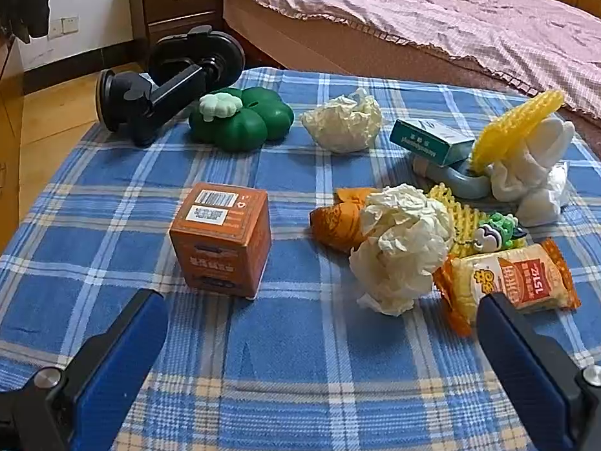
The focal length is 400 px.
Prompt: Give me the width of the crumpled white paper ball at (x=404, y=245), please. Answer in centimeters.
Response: 4.5 cm

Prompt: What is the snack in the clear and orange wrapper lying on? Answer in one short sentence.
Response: The wrapped snack is lying on the blue plaid cloth.

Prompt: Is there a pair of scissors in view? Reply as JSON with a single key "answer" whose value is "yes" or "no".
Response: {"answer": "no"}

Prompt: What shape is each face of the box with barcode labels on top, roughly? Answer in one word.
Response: Square

